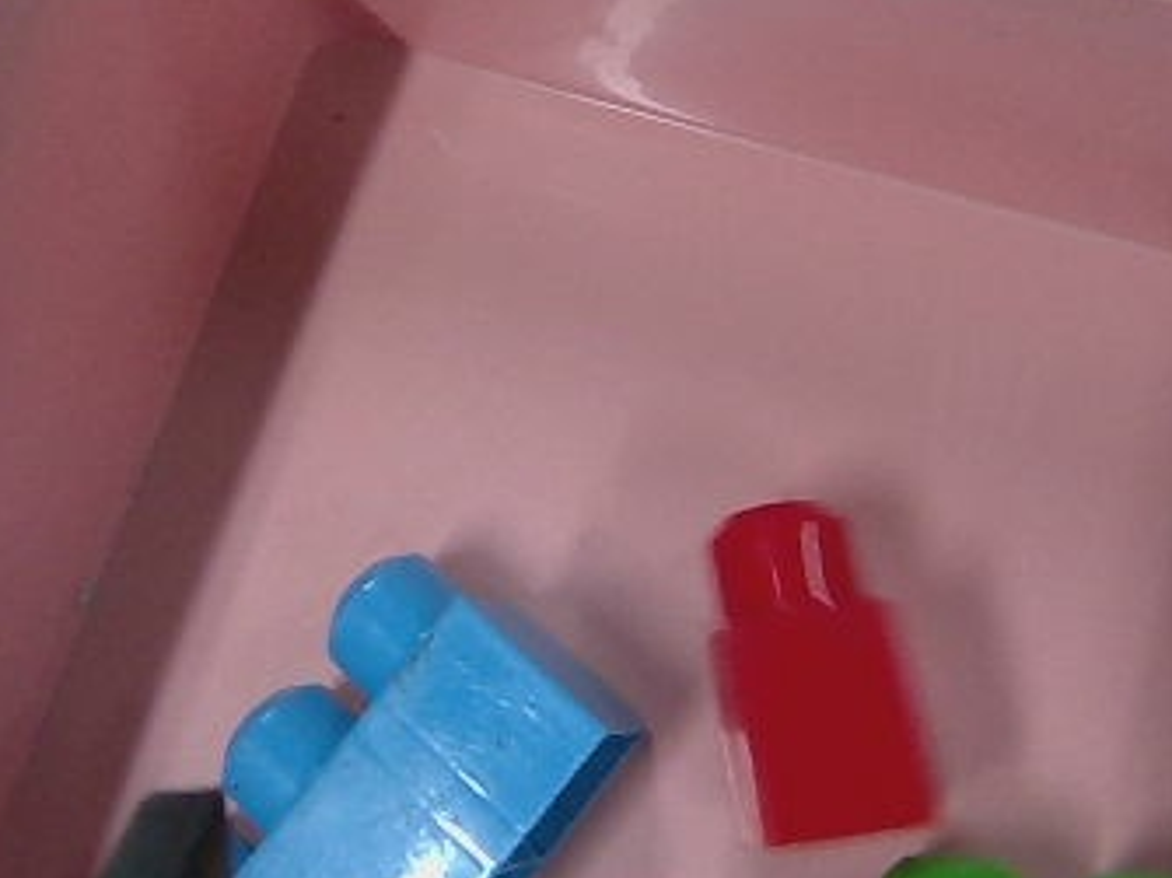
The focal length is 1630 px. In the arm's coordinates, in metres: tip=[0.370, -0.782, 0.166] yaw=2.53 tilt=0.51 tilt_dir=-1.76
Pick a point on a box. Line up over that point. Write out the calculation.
Box: at (383, 180)
Spot straight below the gripper: (829, 825)
Offset right in the image: about -0.090 m
Offset up in the image: about 0.137 m
Image right, in the arm's axes = (cos(yaw), sin(yaw)) = (cos(2.53), sin(2.53)) = (-0.819, 0.574)
Image up, in the arm's axes = (-sin(yaw), cos(yaw)) = (-0.574, -0.819)
Move = offset right * image right + offset up * image up = -0.090 * (-0.819, 0.574) + 0.137 * (-0.574, -0.819) = (-0.005, -0.164) m
Target = tip + move = (0.370, -0.782) + (-0.005, -0.164) = (0.365, -0.946) m
Distance to move = sqrt((-0.005)^2 + (-0.164)^2) = 0.164 m
Lined up already (within 0.02 m)? 0.164 >= 0.02, so no
